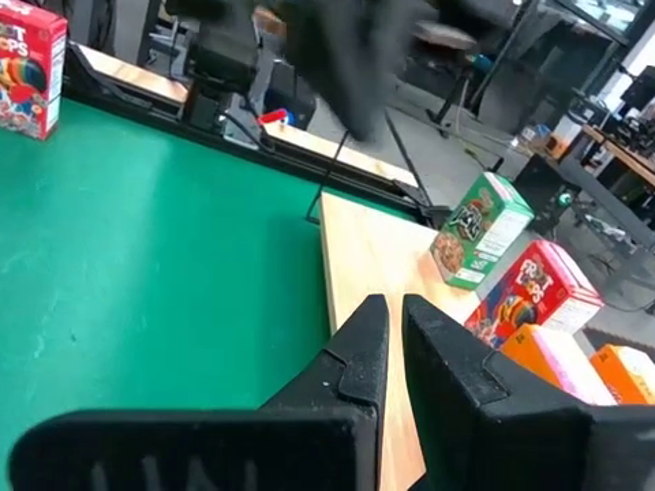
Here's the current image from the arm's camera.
Operator: Could you tell me whether the green box at (491, 217) would fit into a gap 5 centimetres wide?
1. No
2. Yes
Robot: 1. No
Operator: Please tell me the depth of the red box at (10, 33) as seen from the camera.
1. 41 centimetres
2. 23 centimetres
Robot: 1. 41 centimetres
Operator: Length of the green box at (491, 217) (longest side)?
1. 27 centimetres
2. 118 centimetres
3. 56 centimetres
4. 13 centimetres
Robot: 4. 13 centimetres
Operator: what depth is the wooden board at (380, 261) at
1. 50 centimetres
2. 84 centimetres
Robot: 1. 50 centimetres
